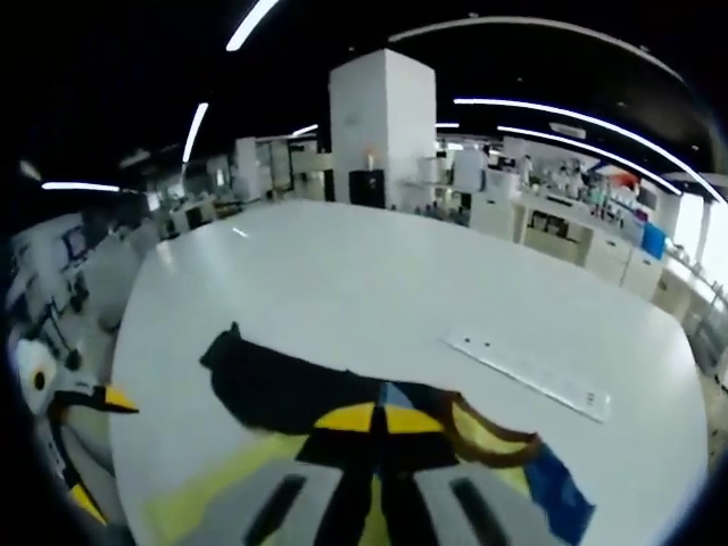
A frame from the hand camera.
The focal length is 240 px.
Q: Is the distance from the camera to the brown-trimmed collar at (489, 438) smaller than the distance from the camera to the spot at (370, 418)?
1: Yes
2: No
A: 2: No
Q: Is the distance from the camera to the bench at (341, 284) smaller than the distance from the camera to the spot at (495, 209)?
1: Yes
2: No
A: 1: Yes
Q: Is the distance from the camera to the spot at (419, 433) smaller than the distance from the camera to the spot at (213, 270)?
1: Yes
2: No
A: 1: Yes
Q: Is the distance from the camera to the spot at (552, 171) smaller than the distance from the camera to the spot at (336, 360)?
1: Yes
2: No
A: 2: No
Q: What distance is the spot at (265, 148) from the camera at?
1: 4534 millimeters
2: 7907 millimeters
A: 1: 4534 millimeters
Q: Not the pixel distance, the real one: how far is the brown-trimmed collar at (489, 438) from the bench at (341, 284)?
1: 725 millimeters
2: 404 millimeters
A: 2: 404 millimeters
